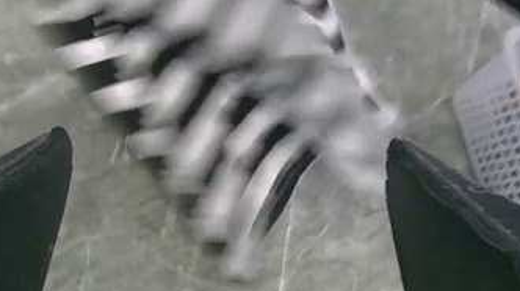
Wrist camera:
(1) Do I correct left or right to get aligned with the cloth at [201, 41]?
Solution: left
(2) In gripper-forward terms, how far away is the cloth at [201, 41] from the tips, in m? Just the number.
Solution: 0.226
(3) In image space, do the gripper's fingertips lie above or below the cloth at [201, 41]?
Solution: below
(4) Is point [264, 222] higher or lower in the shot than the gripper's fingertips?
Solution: lower
